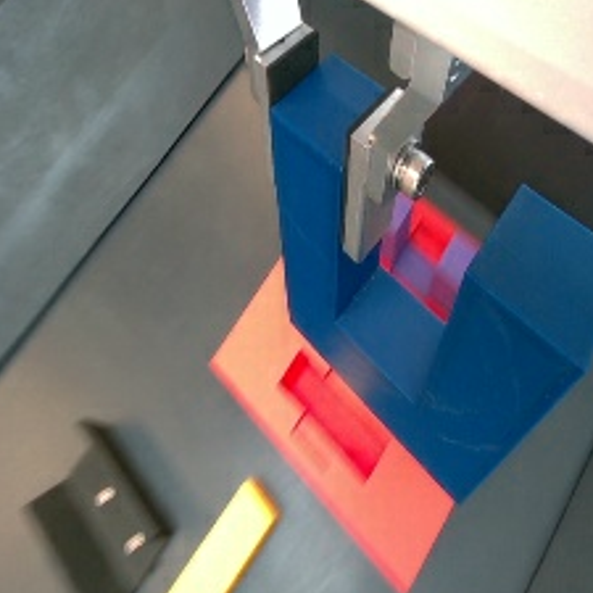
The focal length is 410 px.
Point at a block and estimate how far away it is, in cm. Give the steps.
Pixel: (217, 565)
Opposite edges: (199, 546), (240, 574)
Size in the image = sqrt((240 - 199)**2 + (574 - 546)**2) = 50 px
Physical size ~ 4.3 cm
Depth = focal length * physical size / size in the image = 410 * 4.3 / 50 = 35.3 cm
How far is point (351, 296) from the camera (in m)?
0.173
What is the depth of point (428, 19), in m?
0.072
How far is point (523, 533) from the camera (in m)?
0.376
